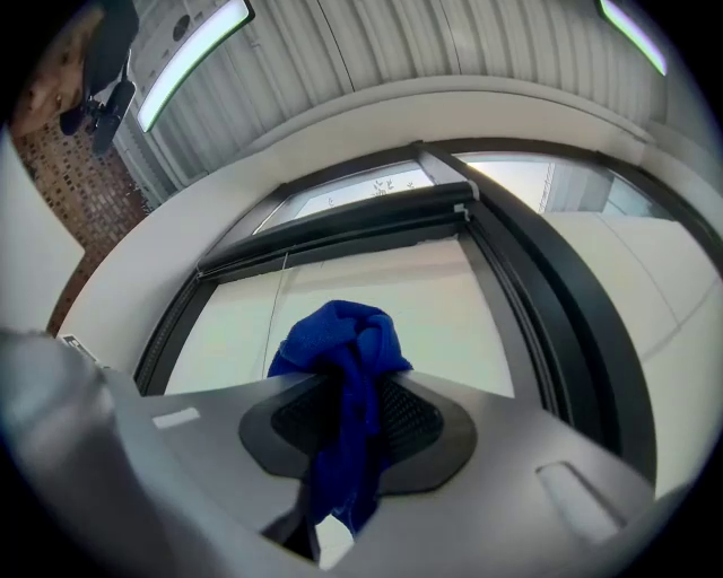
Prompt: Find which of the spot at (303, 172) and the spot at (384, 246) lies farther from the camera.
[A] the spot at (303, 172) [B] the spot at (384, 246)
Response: A

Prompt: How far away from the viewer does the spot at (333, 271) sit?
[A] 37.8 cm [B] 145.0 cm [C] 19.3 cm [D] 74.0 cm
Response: A

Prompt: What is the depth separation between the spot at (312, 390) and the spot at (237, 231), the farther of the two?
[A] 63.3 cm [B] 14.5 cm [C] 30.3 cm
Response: A

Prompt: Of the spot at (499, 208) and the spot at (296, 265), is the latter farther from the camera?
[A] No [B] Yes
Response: B

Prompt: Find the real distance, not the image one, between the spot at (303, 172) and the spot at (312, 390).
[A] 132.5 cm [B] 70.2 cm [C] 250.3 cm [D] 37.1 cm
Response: A

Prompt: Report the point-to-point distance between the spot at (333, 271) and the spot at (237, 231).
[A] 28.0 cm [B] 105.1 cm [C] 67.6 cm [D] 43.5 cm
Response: C

